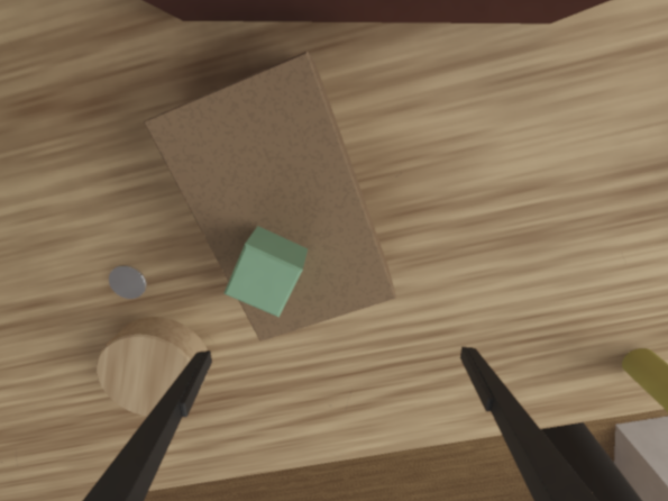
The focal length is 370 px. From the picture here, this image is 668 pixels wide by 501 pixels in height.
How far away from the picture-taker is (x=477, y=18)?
15.6 cm

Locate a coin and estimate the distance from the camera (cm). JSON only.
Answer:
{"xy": [127, 281], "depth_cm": 21.6}

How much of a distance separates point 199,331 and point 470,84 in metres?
0.203

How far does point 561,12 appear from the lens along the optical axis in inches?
5.69

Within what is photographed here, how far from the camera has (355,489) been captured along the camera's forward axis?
1.290 meters

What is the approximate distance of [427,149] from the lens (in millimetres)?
186

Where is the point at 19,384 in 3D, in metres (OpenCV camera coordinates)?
(-0.205, 0.088, 0.248)

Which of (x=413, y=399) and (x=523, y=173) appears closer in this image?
(x=523, y=173)

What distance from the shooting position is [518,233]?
20.1 cm

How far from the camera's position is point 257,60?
0.569ft

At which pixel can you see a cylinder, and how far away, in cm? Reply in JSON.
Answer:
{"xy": [145, 362], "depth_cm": 21.4}

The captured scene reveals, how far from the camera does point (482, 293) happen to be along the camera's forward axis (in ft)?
0.705

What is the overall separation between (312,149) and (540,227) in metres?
0.133

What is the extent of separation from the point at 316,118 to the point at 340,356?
0.485ft

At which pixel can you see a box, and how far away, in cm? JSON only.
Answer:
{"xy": [277, 187], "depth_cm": 15.5}

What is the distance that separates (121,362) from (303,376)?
10.6 centimetres

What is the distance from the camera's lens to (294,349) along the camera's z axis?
0.763 ft

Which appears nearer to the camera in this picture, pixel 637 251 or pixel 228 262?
pixel 228 262

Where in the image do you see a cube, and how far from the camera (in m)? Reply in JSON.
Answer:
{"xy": [266, 271], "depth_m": 0.143}

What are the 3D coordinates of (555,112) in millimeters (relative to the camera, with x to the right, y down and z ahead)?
(107, -67, 178)

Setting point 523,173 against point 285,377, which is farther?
point 285,377
